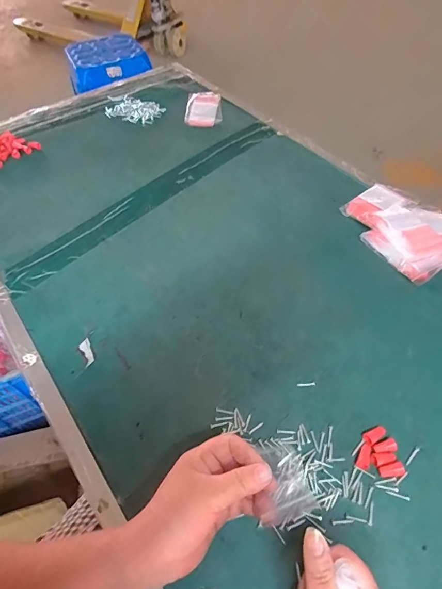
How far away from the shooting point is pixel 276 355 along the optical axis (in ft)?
1.456

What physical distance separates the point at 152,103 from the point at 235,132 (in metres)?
0.222

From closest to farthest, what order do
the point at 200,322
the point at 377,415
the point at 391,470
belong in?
the point at 391,470, the point at 377,415, the point at 200,322

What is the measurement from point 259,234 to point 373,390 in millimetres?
279

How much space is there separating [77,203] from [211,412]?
0.446m

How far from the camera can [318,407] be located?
15.80 inches

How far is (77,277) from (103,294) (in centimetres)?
5.3

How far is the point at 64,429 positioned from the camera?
41.1cm

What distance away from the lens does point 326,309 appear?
0.477 m

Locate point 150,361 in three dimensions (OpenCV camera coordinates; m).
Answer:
(-0.085, 0.080, 0.448)

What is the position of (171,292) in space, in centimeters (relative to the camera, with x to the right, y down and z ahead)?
(-6.7, -0.2, 50.8)

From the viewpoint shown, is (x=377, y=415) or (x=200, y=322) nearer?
(x=377, y=415)

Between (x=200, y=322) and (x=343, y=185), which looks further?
(x=343, y=185)

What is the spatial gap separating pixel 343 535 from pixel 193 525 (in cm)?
15.0

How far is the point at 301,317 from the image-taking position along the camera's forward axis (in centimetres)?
47.2

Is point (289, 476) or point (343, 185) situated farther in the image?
point (343, 185)

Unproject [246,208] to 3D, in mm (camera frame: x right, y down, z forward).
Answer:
(42, -142, 612)

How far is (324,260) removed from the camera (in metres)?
0.530

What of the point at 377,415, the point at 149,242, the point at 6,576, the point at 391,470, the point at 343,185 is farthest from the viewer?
the point at 343,185

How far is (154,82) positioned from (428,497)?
0.959 meters

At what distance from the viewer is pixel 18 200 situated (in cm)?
65.7

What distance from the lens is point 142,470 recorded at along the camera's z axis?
1.224 ft

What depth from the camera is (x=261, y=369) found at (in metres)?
0.433
